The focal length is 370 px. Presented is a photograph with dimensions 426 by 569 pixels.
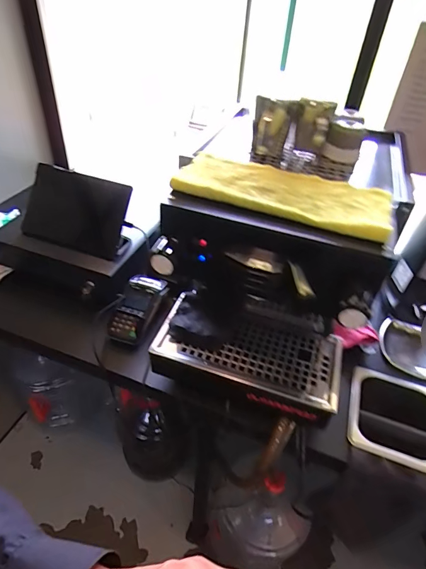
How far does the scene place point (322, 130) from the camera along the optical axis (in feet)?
2.05

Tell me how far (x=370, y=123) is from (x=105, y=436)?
1483mm

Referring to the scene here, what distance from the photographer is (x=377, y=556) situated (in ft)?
4.37

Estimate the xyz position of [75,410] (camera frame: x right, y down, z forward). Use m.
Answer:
(-0.562, 0.516, 1.515)

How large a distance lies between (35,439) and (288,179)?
1.55 m

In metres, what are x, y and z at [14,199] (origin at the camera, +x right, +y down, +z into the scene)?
(-0.726, -0.309, 1.354)

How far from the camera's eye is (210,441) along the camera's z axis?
2.859 ft

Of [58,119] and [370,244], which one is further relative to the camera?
[58,119]

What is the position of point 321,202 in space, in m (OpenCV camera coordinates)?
(0.151, -0.113, 0.514)

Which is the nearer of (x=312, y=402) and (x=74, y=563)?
(x=74, y=563)

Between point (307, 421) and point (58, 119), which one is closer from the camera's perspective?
point (307, 421)

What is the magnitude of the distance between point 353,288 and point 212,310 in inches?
11.51

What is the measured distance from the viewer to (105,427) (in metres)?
1.57

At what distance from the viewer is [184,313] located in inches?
27.89

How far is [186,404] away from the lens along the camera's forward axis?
71.9cm

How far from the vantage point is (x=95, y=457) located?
5.050ft

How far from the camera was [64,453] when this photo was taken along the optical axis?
154.4cm

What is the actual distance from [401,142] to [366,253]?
399 millimetres

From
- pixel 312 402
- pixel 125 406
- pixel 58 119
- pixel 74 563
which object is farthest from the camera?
pixel 125 406

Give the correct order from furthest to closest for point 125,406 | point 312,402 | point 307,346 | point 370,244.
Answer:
point 125,406 → point 307,346 → point 312,402 → point 370,244

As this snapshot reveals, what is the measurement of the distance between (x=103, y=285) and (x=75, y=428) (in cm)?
103.8

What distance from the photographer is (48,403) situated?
1.40m

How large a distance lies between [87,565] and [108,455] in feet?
4.60
